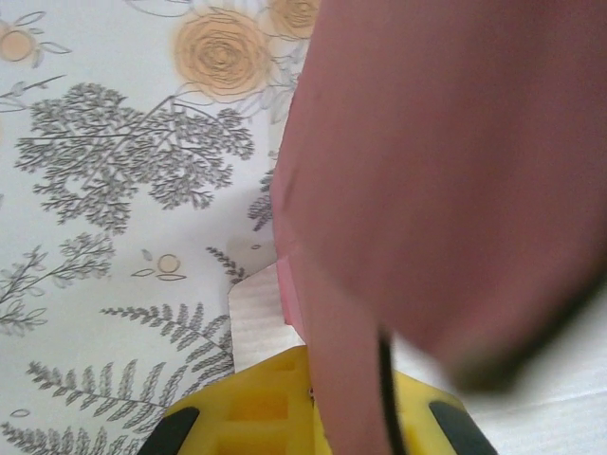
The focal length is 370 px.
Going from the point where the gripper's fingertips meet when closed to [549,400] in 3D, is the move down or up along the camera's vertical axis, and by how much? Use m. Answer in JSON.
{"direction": "down", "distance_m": 0.040}

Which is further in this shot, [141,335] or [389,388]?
[141,335]

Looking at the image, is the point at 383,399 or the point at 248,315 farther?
the point at 248,315

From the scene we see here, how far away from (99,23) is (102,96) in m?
0.032

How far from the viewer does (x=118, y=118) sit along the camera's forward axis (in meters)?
0.144

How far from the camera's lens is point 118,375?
0.131m

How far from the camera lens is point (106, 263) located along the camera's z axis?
13.6cm

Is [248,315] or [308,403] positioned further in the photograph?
[248,315]

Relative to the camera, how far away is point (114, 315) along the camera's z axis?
13.4 cm

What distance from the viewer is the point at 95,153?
14.1 cm

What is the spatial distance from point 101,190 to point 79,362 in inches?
2.47

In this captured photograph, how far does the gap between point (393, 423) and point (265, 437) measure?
2.1 centimetres

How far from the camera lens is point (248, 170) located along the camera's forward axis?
15.2 cm

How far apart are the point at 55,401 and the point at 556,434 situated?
0.198 m

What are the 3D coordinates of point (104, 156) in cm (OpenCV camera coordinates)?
(-7.8, -2.7, 14.1)

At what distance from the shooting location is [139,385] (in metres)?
0.132

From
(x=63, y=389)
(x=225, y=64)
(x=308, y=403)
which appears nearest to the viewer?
(x=308, y=403)

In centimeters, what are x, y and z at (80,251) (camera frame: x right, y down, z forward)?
(-8.3, 0.9, 13.5)

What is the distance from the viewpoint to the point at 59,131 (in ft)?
0.456

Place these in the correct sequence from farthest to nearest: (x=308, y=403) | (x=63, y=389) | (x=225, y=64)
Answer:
(x=225, y=64) > (x=63, y=389) > (x=308, y=403)

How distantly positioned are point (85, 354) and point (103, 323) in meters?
0.012

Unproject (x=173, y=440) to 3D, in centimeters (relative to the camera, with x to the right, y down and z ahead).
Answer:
(-2.0, 3.2, 5.6)

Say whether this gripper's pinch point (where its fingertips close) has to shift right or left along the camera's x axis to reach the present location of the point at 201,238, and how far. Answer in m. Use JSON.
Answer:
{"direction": "left", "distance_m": 0.043}

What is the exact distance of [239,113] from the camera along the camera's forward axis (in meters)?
0.154

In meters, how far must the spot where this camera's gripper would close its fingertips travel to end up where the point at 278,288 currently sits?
0.056

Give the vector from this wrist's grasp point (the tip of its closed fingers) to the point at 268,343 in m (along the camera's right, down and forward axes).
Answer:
(-0.016, 0.010, 0.048)

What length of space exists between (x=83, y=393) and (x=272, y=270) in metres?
0.079
